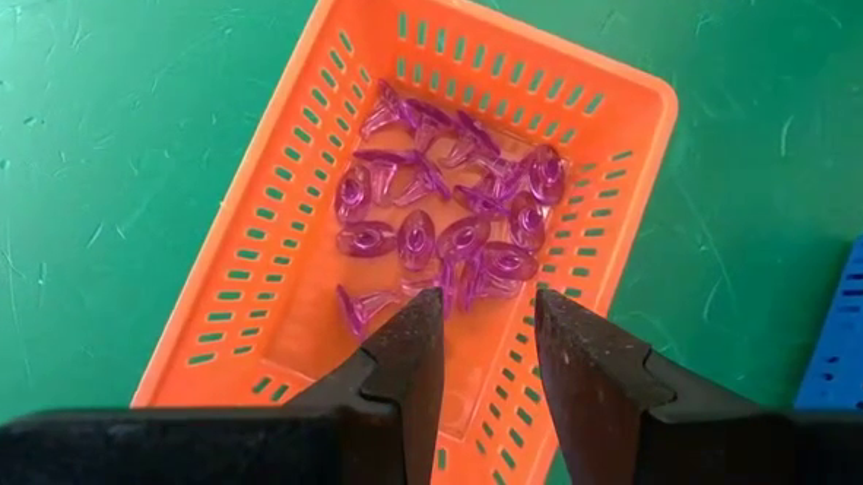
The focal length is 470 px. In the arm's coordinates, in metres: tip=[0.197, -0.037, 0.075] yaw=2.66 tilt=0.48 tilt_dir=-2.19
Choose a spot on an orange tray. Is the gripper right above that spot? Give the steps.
Orange tray: pixel (257, 338)
Spot straight below the gripper: (460, 299)
Offset right in the image: about -0.076 m
Offset up in the image: about -0.014 m
Image right, in the arm's axes = (cos(yaw), sin(yaw)) = (cos(2.66), sin(2.66)) = (-0.886, 0.463)
Image up, in the arm's axes = (-sin(yaw), cos(yaw)) = (-0.463, -0.886)
Move = offset right * image right + offset up * image up = -0.076 * (-0.886, 0.463) + (-0.014) * (-0.463, -0.886) = (0.074, -0.023) m
Goal = tip + move = (0.197, -0.037) + (0.074, -0.023) = (0.271, -0.060) m
Length of the move = sqrt(0.074^2 + (-0.023)^2) = 0.077 m
Lined up (within 0.02 m)? 0.077 >= 0.02, so no
